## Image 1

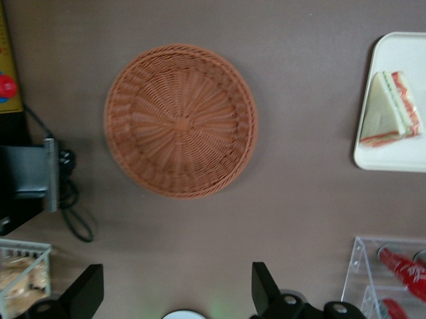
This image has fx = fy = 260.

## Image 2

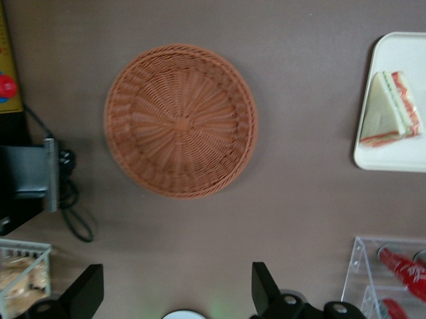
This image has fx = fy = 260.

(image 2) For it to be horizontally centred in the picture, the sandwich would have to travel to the left.
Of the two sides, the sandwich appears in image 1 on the right.
